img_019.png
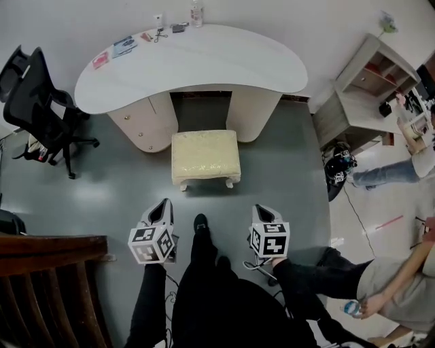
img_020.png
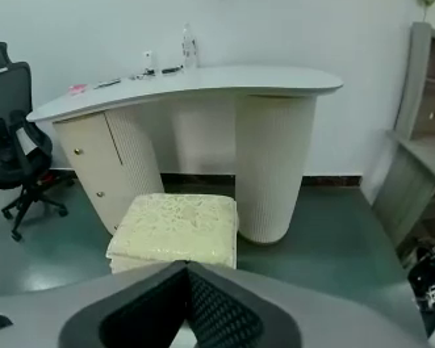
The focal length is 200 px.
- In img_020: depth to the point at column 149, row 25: 80.5 cm
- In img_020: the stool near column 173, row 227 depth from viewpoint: 54.7 cm
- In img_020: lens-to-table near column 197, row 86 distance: 55.8 cm
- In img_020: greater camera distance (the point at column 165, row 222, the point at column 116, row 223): the point at column 116, row 223
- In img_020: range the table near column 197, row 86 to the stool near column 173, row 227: 42.3 cm
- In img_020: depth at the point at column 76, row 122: 56.5 cm
